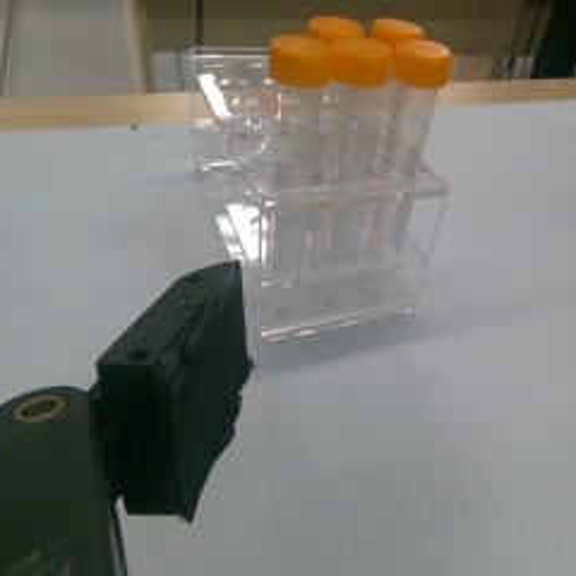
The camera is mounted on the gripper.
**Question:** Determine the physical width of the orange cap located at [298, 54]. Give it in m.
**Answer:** 0.020m.

